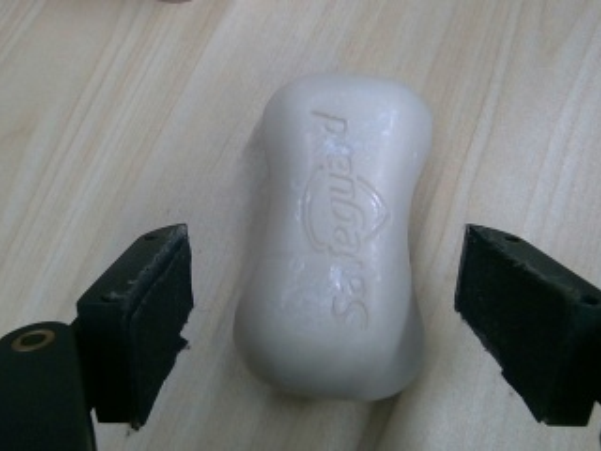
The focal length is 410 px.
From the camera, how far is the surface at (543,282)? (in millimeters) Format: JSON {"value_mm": 72}
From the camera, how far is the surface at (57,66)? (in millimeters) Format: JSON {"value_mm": 157}
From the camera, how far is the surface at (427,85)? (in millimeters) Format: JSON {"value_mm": 146}
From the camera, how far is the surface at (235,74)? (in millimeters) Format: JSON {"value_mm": 151}
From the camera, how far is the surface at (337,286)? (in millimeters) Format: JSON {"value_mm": 102}
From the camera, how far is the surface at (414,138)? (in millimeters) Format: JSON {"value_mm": 116}
